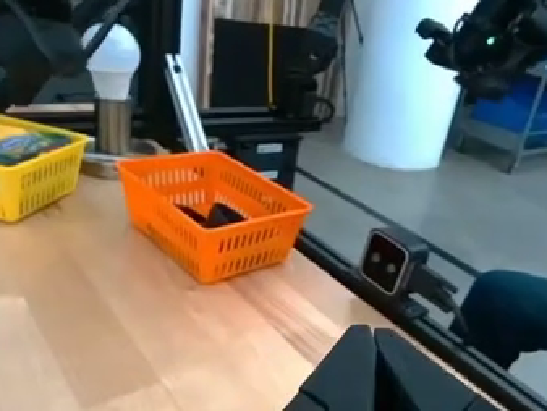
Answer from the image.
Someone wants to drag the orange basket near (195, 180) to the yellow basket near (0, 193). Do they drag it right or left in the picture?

left

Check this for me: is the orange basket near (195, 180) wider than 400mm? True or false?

False

